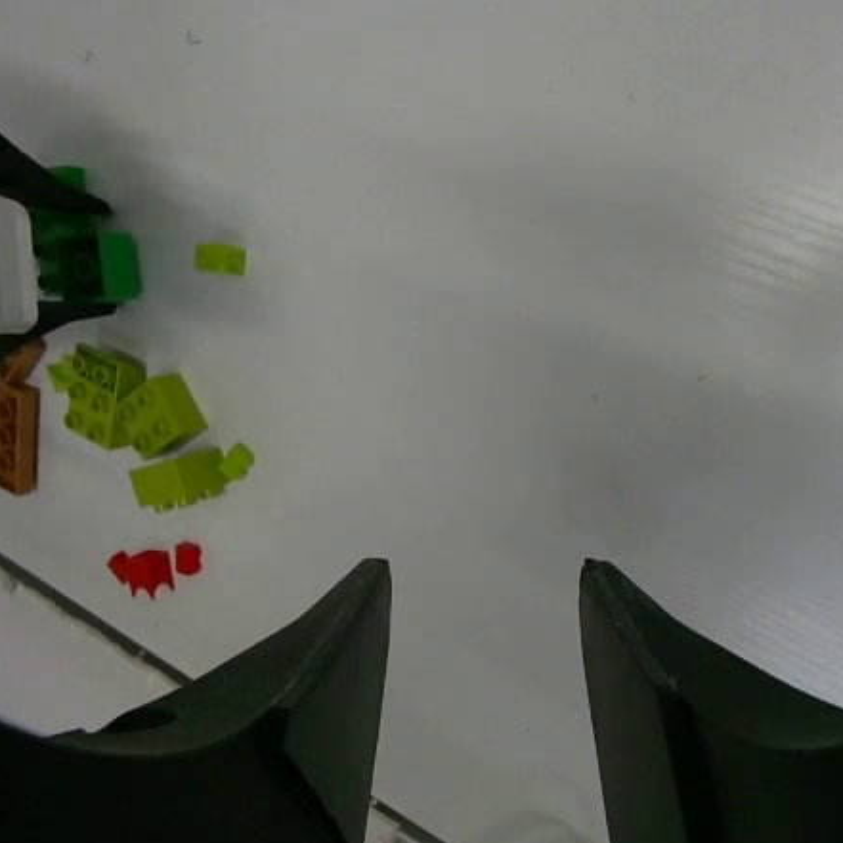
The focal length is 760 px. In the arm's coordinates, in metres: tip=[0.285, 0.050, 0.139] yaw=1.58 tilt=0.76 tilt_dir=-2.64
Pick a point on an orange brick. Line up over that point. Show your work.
Orange brick: at (10, 406)
Spot straight below the gripper: (656, 446)
Error right in the image ≈ -0.360 m
Error up in the image ≈ 0.002 m
Image right, in the arm's axes = (cos(yaw), sin(yaw)) = (cos(1.58), sin(1.58)) = (-0.009, 1.000)
Image up, in the arm's axes = (-sin(yaw), cos(yaw)) = (-1.000, -0.009)
Move = error right · image right + error up · image up = -0.360 · (-0.009, 1.000) + 0.002 · (-1.000, -0.009) = (0.001, -0.360) m
Target = tip + move = (0.285, 0.050) + (0.001, -0.360) = (0.286, -0.310) m
Length of the move = √(0.001² + (-0.360)²) = 0.360 m
Lined up already (within 0.02 m)? 0.360 ≥ 0.02, so no
